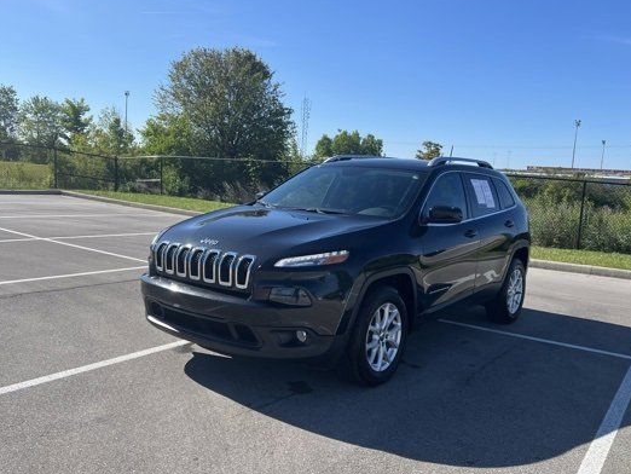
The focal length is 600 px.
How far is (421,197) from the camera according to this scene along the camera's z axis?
205 inches

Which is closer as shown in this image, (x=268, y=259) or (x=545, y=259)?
(x=268, y=259)

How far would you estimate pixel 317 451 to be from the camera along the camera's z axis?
3537 mm

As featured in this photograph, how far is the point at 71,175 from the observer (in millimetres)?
27431

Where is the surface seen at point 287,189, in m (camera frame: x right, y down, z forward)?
(-0.29, -0.48, 6.03)

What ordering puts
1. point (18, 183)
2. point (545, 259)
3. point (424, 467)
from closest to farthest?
point (424, 467)
point (545, 259)
point (18, 183)

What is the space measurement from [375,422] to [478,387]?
121cm

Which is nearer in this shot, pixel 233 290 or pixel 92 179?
pixel 233 290

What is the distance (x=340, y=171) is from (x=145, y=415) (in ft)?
10.1

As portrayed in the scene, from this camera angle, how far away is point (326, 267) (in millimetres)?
4134

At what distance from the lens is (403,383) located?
4.73 metres

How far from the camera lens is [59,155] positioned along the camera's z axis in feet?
89.2

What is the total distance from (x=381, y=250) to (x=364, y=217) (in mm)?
560

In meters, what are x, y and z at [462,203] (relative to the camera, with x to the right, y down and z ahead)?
(1.46, -0.33, 5.92)

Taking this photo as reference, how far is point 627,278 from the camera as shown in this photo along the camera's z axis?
432 inches

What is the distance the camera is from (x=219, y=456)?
3.41 m

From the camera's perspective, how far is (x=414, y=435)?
380 centimetres

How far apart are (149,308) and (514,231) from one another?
426cm

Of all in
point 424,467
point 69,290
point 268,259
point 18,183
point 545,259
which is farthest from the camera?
point 18,183

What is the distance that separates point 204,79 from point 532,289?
33.8 metres

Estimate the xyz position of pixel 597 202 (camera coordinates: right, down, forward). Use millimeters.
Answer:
(7649, -933, 16125)

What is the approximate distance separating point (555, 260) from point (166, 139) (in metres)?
30.9
